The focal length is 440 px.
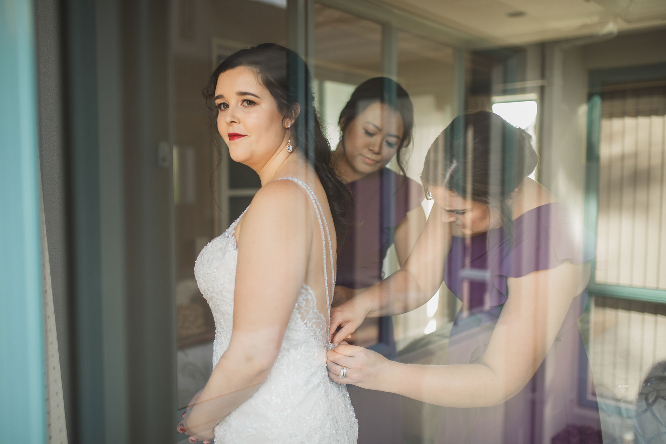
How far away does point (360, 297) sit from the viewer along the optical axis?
109 centimetres

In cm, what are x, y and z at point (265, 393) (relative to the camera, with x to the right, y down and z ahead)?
(-13, 32, 82)

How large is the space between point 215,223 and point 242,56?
0.80 m

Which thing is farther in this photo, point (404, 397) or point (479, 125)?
point (404, 397)

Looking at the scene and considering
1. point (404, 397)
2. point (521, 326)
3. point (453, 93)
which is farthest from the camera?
point (404, 397)

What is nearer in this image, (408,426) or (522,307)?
(522,307)

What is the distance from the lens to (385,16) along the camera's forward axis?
4.80ft

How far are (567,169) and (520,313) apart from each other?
28 cm

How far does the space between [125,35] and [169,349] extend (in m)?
0.63

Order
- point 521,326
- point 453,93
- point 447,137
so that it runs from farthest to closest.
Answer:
point 453,93 → point 447,137 → point 521,326

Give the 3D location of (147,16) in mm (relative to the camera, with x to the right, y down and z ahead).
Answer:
(-367, -406, 860)

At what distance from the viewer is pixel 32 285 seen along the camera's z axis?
746mm

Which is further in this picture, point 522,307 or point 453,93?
point 453,93

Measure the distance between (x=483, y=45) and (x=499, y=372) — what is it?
744 millimetres

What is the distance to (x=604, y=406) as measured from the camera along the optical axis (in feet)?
2.73

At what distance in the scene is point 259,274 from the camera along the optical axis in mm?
694

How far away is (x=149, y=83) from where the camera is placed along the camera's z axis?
85cm

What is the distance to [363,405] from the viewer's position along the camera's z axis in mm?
1425

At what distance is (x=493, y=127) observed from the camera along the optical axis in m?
0.88

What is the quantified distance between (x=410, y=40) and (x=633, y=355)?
107 cm

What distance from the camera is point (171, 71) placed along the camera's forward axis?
0.93m

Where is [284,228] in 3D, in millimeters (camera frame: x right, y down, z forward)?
(-78, 10, 704)

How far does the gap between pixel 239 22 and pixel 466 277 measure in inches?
42.2
